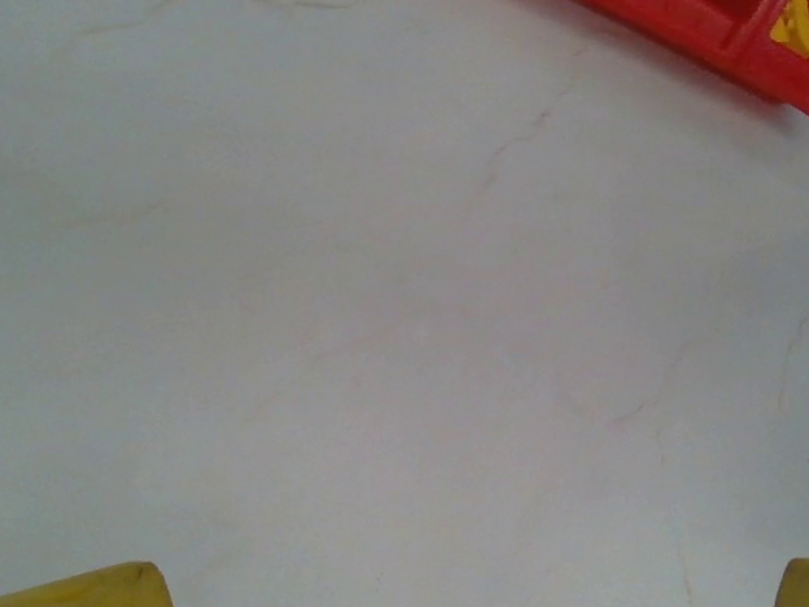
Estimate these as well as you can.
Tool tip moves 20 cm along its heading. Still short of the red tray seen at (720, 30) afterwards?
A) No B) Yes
B
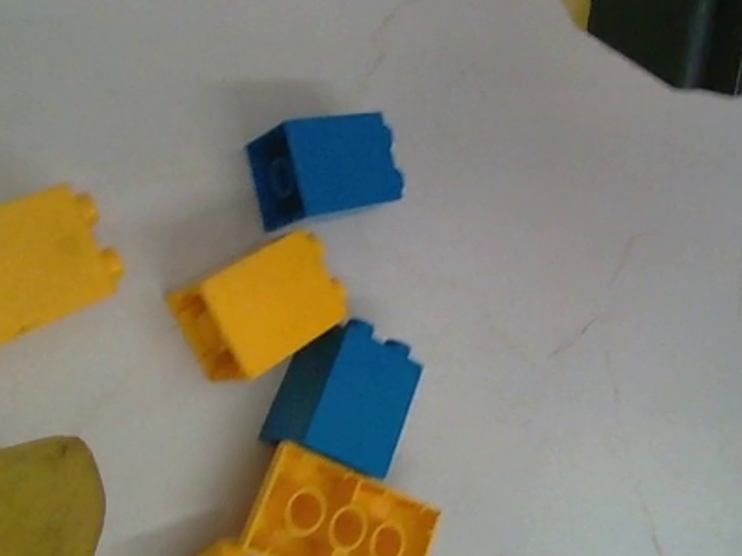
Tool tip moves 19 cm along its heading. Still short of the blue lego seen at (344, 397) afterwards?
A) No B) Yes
A
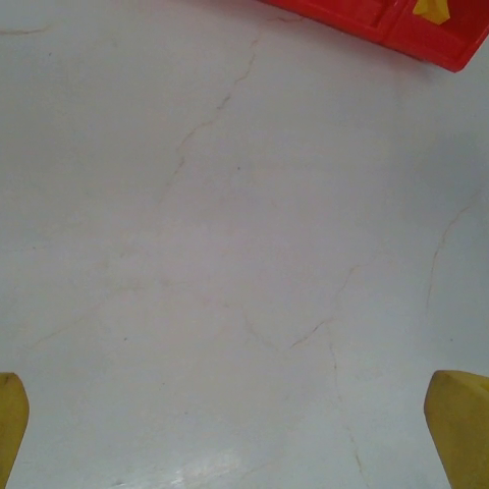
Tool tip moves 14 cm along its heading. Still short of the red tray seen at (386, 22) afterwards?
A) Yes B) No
A
